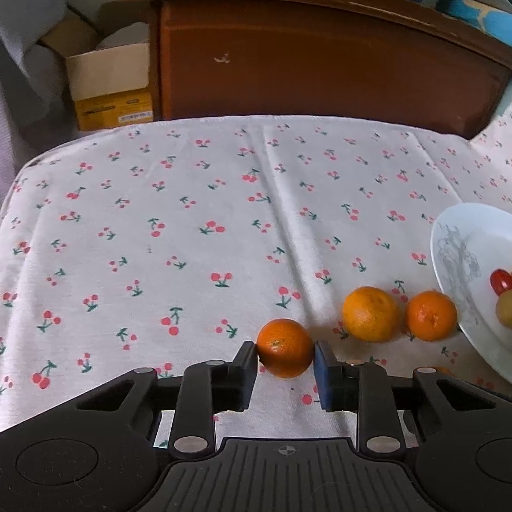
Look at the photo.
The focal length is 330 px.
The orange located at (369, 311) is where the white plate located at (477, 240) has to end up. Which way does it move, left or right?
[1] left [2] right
[1] left

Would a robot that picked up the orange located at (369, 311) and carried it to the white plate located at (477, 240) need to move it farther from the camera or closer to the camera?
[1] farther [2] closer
[1] farther

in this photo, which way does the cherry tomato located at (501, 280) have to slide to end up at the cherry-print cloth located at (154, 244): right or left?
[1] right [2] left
[2] left

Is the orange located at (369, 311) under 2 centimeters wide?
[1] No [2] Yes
[1] No

